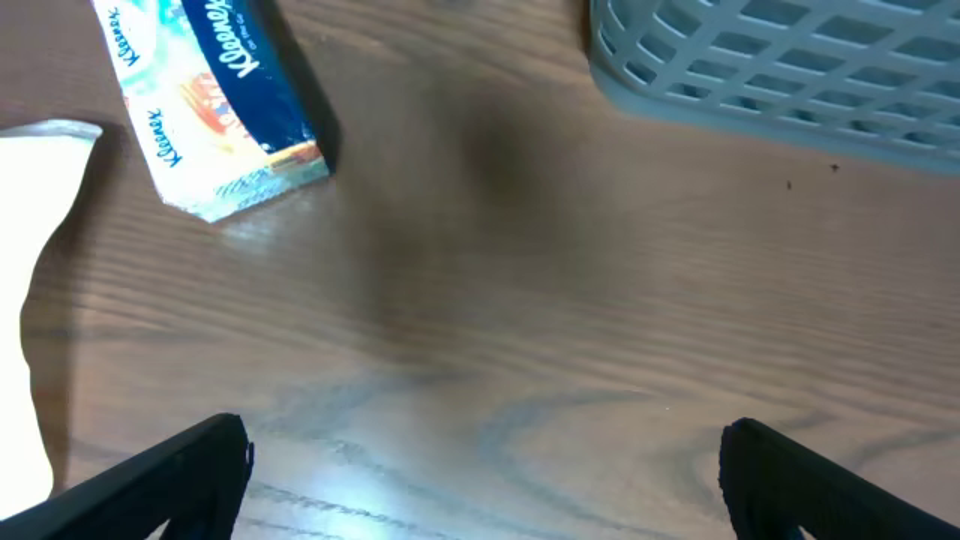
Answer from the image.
### How far is the white paper pouch from my fingertips, in mm? Roughly is fine.
249mm

### What is the current distance between the fingertips and the Kleenex tissue pack, in mm? Roughly is fine.
214mm

